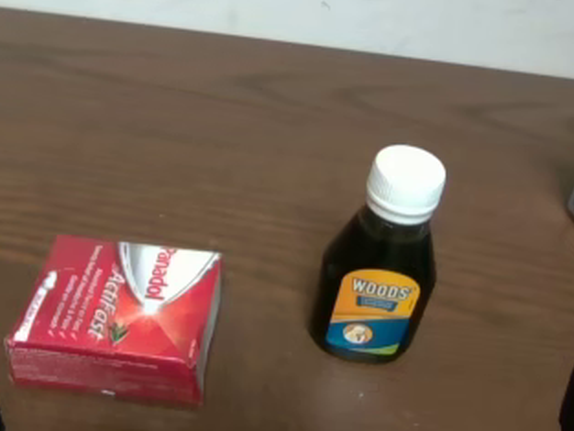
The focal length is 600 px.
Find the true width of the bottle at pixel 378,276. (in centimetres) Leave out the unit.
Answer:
4.6
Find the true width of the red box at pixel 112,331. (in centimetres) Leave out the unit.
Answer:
8.3
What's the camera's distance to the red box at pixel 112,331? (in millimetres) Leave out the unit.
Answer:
261
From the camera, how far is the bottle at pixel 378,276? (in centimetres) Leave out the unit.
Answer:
26.3
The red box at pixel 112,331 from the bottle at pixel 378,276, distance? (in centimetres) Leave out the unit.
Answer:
11.9
